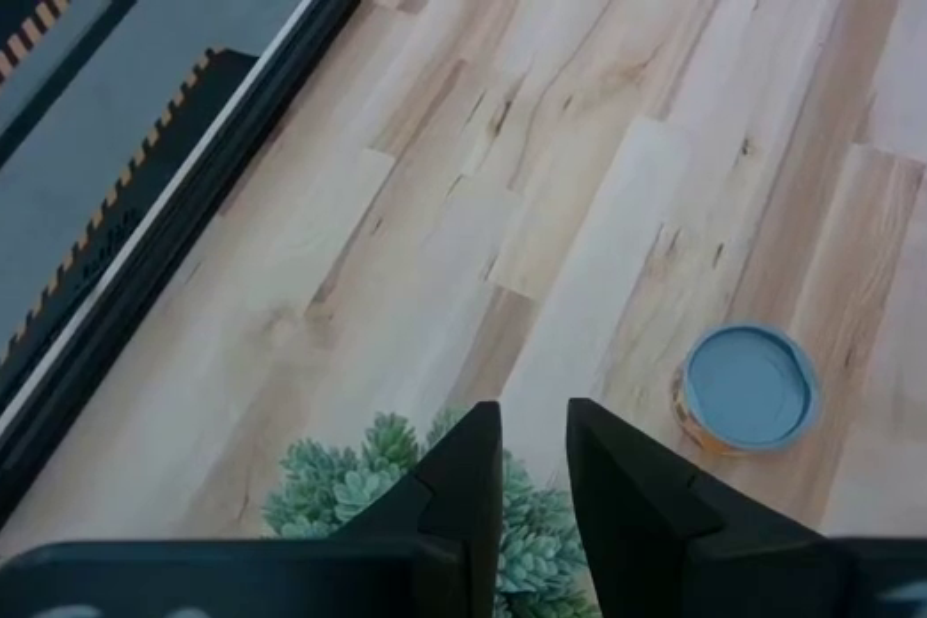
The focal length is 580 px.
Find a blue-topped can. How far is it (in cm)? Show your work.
Pixel: (744, 384)
Endpoints: (738, 325), (752, 451)
Span in pixels = sqrt((752 - 738)**2 + (451 - 325)**2) = 127 px
Real span ~ 6.4 cm
Depth = focal length * real span / span in pixels = 580 * 6.4 / 127 = 29.2 cm
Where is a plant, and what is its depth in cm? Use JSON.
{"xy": [338, 480], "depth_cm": 20.4}
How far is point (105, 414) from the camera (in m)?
0.344
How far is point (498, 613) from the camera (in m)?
0.190
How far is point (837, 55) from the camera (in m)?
0.384
